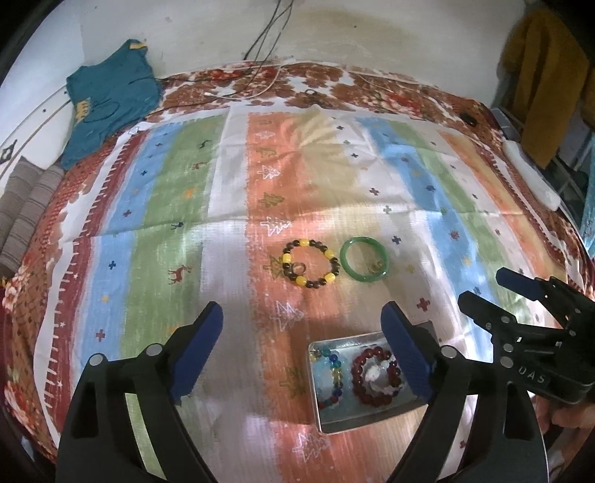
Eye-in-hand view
**What's the z-distance of the tin at column 363, row 412 from the camera in millimetres? Format: JSON**
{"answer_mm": 204}

**Ranking point column 340, row 154 and point column 378, row 262 by distance from the camera, which comes out farther? Format: JSON**
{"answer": "point column 340, row 154"}

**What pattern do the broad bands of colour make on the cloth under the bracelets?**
Stripes

**Depth estimate for point column 293, row 342, please. Measure in millimetres. Format: JSON**
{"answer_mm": 252}

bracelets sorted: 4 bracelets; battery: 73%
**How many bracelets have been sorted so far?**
4 bracelets have been sorted so far.

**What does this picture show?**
Robot grippers reach over a colourful striped cloth on which there are a beaded bracelet, a green ring-shaped bangle and a metal tray holding more beaded bracelets.

**Give the depth of point column 296, row 222 relative to the camera. Measure in millimetres. Format: JSON**
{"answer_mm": 336}

